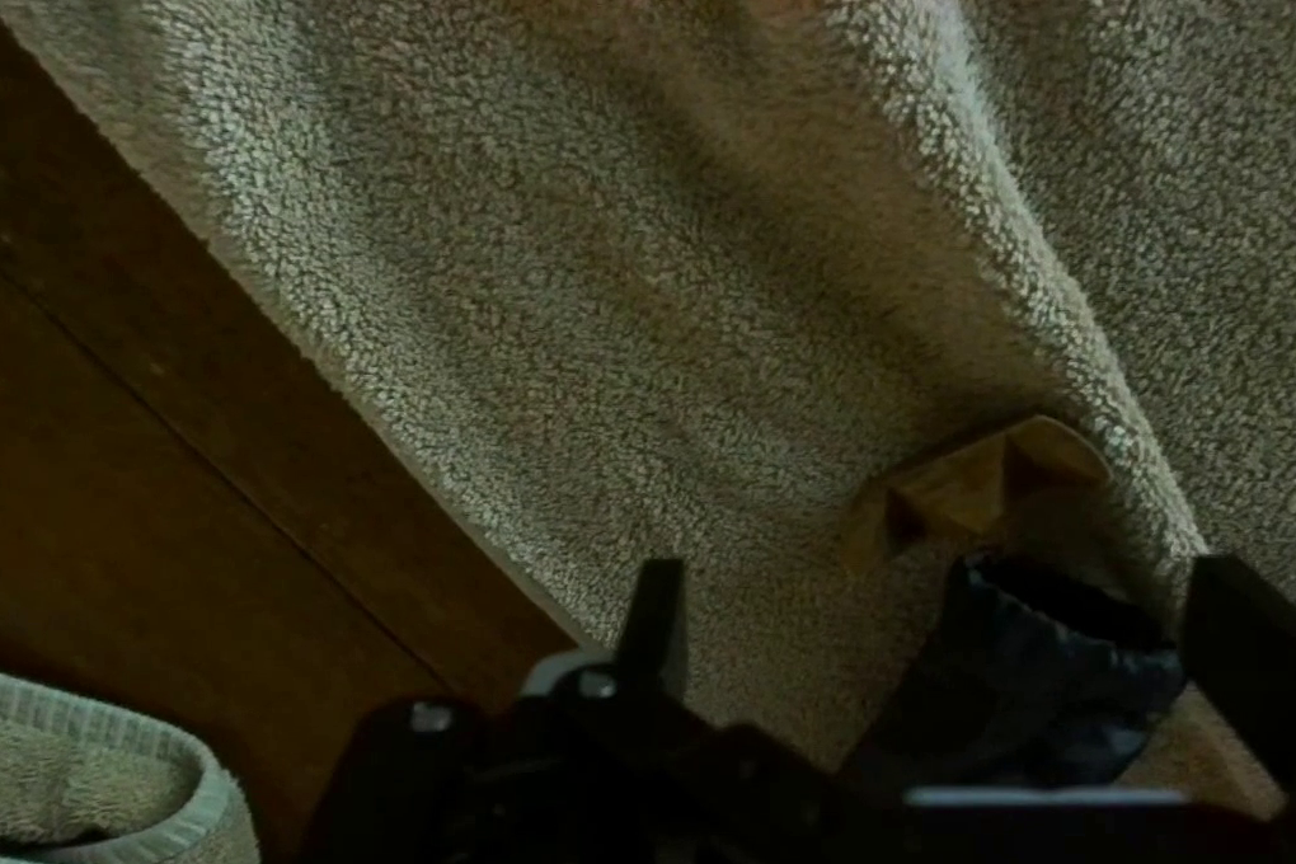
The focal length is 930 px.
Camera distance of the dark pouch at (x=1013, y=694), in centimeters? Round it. 24 cm.
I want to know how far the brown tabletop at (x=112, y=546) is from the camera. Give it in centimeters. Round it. 29 cm.
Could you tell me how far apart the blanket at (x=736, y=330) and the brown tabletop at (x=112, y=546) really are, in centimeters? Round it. 21 cm.
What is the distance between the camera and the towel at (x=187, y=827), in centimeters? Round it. 31 cm.
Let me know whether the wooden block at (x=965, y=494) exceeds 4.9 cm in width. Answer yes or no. No.
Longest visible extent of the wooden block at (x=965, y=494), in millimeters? 74 mm.
